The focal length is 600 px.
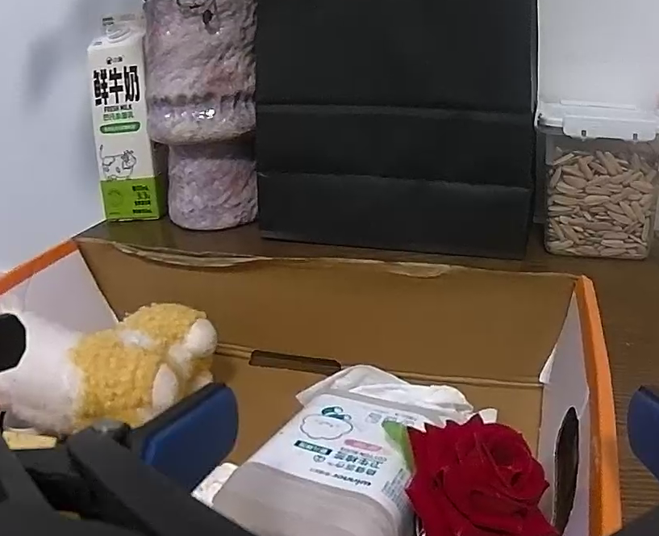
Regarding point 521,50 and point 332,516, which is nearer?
point 332,516

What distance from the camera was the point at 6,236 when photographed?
938mm

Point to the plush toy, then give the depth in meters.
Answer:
[110, 375], 0.264 meters

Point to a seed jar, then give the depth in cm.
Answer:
(599, 181), 45.8 cm

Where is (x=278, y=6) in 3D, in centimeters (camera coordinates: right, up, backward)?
(-5.3, 23.4, -51.0)

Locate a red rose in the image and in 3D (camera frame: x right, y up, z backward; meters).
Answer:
(481, 480), at (0.048, -0.070, -0.184)

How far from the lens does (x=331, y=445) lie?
22.5 cm

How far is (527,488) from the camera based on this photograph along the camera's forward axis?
182mm

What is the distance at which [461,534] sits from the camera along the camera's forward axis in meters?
0.172

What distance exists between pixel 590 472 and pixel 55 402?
0.762 ft

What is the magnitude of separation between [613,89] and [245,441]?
47.1 centimetres

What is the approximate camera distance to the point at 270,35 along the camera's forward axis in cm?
52.2

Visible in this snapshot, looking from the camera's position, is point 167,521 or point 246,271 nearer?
point 167,521

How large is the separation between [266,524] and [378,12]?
41.7cm

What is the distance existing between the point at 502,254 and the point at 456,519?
1.167ft

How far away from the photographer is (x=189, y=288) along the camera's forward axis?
0.375 meters

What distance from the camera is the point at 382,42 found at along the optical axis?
1.590 ft

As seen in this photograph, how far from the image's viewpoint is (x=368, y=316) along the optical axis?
0.336m

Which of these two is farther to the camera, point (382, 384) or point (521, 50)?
point (521, 50)

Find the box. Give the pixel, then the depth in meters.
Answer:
[352,310], 0.338 meters

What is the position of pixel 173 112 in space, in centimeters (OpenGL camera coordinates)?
(-15.7, 14.9, -56.7)
